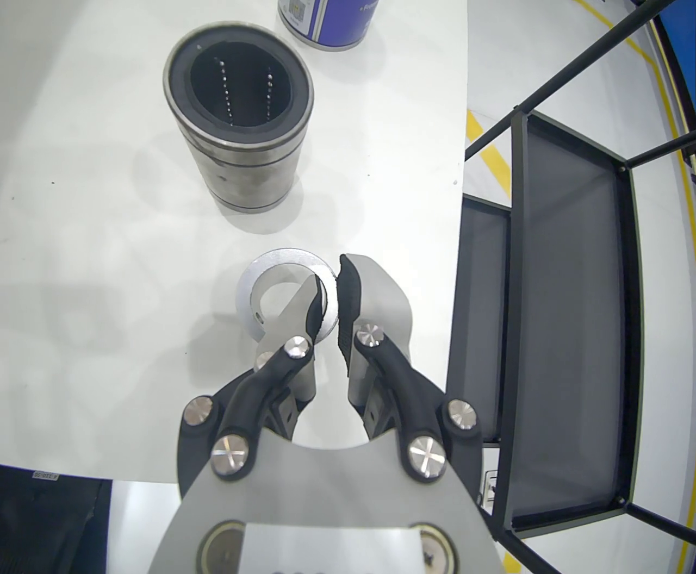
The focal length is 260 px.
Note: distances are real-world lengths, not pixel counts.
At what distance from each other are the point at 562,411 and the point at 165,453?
0.631 m

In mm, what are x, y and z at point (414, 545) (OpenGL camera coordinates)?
(14, -49, -43)

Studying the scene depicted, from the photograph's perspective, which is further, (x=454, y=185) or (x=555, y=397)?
(x=555, y=397)

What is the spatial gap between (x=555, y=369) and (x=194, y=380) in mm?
597

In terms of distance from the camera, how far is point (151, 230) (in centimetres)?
13.8

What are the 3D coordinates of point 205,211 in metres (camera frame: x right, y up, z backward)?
(-0.075, 0.036, -0.146)

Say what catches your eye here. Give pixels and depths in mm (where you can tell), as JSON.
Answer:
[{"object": "table", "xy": [81, 217], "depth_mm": 129}, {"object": "steel sleeve", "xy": [239, 142], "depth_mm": 87}, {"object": "metal ring", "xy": [247, 305]}, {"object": "blue can", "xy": [327, 23], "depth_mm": 152}]

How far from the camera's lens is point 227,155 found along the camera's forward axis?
9.0 cm

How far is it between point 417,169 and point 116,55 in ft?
0.656

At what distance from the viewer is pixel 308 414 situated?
0.497 ft

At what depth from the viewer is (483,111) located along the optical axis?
1.088 meters

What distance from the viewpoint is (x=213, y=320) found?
0.469 ft

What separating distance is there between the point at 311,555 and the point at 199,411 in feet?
0.151

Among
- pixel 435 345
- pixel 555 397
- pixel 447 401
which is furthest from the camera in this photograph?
pixel 555 397

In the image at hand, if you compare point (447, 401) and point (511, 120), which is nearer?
point (447, 401)

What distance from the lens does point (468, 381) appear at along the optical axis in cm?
76.7

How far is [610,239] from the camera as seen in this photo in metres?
0.562

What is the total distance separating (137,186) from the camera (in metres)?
0.138
